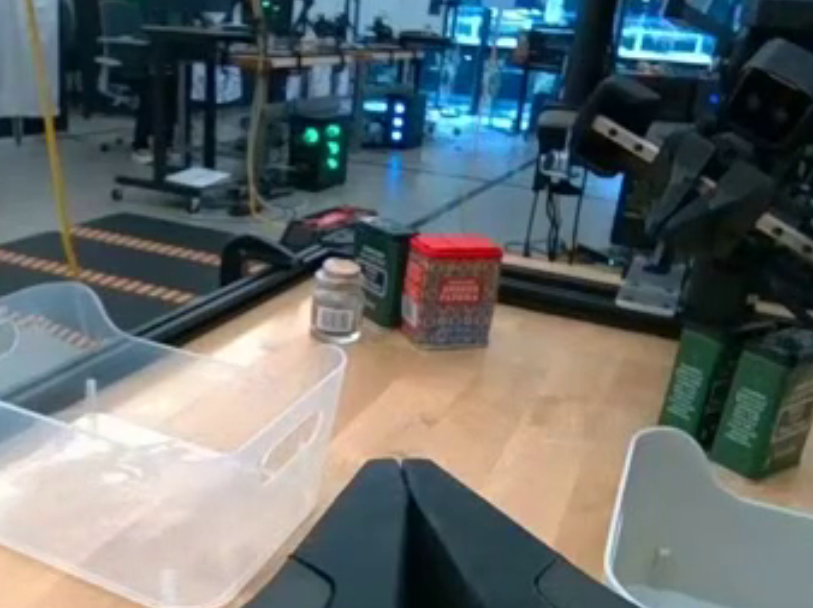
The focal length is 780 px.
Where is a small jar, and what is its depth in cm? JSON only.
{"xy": [340, 279], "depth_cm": 59.5}
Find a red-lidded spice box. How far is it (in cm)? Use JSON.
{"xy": [455, 258], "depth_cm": 58.8}
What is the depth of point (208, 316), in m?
0.61
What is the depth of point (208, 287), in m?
3.22
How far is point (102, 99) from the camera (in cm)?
555.3
